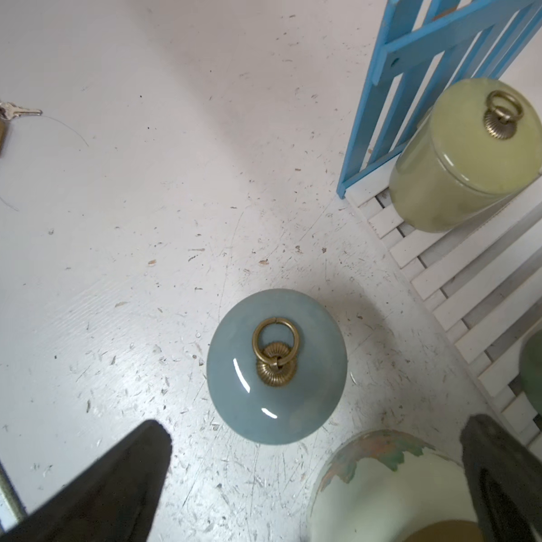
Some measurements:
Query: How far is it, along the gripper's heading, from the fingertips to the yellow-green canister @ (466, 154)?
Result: Approx. 13.6 cm.
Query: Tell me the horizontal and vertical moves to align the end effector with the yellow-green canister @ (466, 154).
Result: Right by 9.5 cm, up by 6.1 cm.
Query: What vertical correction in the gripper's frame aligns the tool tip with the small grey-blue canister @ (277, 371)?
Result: Down by 3.0 cm.
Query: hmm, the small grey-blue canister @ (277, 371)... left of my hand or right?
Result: Left.
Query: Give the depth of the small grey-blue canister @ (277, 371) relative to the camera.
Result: Approx. 15.9 cm.
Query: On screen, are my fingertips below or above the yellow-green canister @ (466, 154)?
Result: Below.
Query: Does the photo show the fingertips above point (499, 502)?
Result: Yes.
